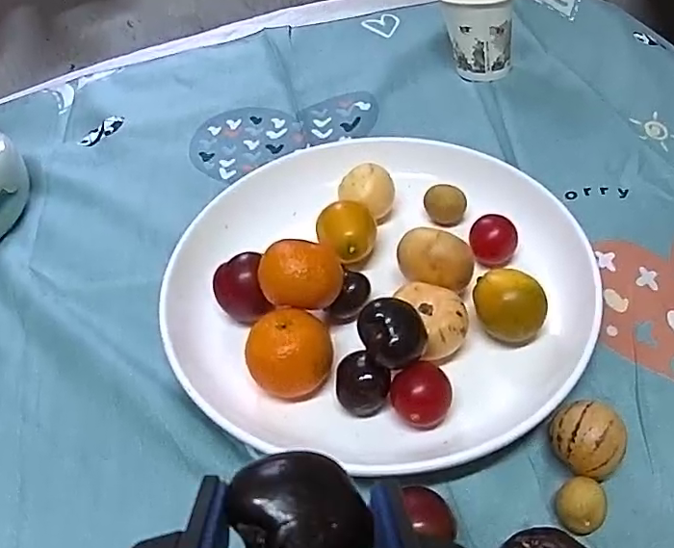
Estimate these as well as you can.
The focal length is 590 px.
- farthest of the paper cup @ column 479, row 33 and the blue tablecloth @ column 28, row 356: the paper cup
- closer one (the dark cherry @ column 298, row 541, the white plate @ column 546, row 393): the dark cherry
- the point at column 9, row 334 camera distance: 367 mm
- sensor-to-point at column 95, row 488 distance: 286 mm
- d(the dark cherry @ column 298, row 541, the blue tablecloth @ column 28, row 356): 317 mm
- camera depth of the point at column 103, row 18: 1016 mm
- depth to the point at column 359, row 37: 604 mm
